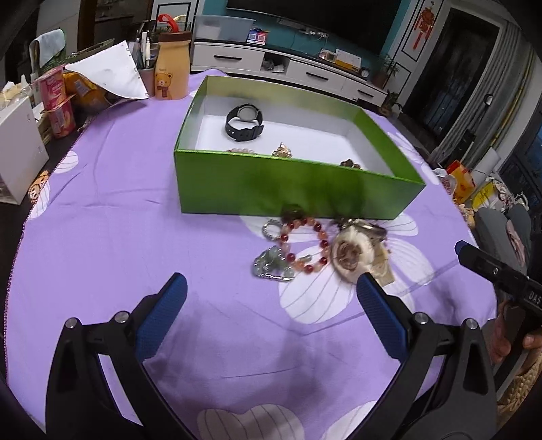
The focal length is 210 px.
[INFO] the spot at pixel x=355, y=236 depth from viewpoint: 174 millimeters
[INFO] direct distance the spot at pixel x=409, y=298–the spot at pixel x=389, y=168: 184 millimeters
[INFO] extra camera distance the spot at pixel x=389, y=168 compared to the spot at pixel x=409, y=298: 79 millimeters
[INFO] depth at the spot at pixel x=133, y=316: 63 millimeters
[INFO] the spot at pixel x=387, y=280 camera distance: 182 millimeters
